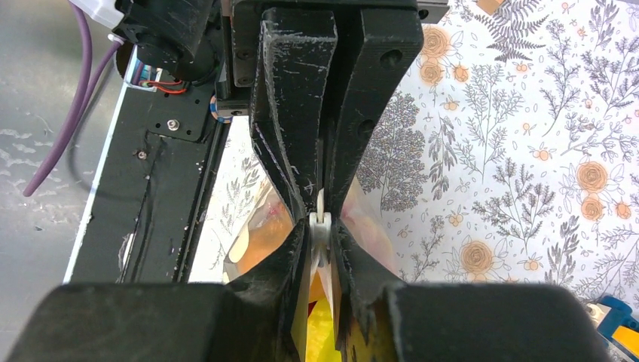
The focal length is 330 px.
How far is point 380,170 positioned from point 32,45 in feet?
1.561

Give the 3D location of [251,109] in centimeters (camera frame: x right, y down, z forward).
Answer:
(-3.6, -3.8, 16.5)

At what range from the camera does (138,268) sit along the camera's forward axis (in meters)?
0.391

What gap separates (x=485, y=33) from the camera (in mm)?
425

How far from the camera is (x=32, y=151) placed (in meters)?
0.403

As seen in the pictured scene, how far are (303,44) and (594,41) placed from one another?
51.4cm

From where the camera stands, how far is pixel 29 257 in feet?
1.279

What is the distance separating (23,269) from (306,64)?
476mm

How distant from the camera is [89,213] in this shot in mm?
394

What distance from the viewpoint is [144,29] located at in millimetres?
280

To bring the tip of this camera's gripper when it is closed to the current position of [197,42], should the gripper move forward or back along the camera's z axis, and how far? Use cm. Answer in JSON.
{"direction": "forward", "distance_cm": 16.5}

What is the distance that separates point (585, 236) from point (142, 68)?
1.968ft

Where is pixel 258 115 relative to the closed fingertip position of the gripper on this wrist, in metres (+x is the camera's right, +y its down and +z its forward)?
(-0.030, -0.052, 0.007)

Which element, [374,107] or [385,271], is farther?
[374,107]

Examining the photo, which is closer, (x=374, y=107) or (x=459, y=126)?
(x=374, y=107)

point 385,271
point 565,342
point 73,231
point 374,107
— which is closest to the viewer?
point 565,342

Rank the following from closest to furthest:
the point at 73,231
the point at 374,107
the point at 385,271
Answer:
the point at 385,271
the point at 374,107
the point at 73,231

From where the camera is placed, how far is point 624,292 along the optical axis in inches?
15.50

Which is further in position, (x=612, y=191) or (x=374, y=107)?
(x=612, y=191)

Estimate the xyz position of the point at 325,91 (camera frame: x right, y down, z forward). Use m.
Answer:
(0.001, -0.038, 0.134)

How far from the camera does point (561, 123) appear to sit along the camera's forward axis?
414 mm

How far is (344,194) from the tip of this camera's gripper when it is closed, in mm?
18

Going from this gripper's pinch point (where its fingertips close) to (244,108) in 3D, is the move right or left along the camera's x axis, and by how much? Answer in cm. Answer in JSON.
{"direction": "left", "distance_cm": 4.2}

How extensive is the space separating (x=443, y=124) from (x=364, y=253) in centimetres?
35.9

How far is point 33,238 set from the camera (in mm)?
392

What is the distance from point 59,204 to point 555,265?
0.614 metres

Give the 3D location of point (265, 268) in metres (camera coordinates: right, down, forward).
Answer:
(-0.015, 0.022, 0.086)
